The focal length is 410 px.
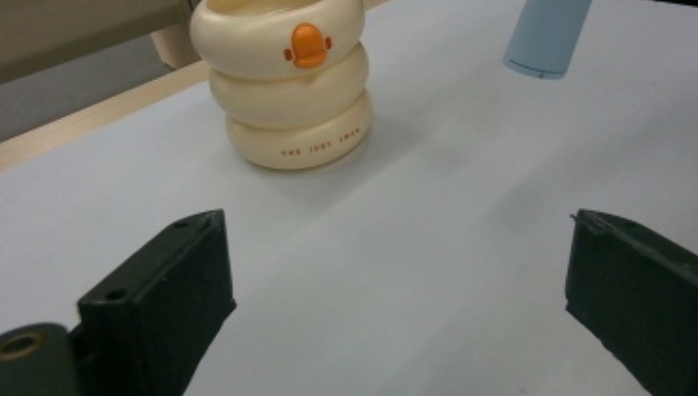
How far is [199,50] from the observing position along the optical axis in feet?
0.78

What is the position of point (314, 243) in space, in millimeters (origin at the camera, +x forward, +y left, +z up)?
(233, 19, -26)

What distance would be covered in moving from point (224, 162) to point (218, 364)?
15.2 cm

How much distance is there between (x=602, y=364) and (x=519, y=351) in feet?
0.11

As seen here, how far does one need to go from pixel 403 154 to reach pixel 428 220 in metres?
0.06

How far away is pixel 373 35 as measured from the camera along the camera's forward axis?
0.43 m

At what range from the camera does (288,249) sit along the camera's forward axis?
0.760 feet

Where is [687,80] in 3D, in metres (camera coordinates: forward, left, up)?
(0.319, -0.275, 0.095)

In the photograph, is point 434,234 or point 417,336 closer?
point 417,336

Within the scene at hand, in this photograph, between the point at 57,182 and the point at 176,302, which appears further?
the point at 57,182

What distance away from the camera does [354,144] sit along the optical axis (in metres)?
0.28

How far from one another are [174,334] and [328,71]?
0.19 metres

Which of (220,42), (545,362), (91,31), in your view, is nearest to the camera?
(545,362)

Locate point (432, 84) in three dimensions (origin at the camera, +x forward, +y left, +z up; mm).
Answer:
(350, -72, 98)

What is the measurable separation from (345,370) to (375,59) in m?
0.30

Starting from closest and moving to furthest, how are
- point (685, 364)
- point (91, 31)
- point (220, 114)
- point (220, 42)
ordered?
point (685, 364) < point (220, 42) < point (220, 114) < point (91, 31)

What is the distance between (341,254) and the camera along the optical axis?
0.23 meters

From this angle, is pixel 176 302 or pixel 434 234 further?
pixel 434 234

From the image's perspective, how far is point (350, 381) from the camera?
175mm

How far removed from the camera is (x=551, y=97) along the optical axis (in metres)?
0.32

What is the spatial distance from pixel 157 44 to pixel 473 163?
2.01 m

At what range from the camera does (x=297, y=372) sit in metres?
0.18

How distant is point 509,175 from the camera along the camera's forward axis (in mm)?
259
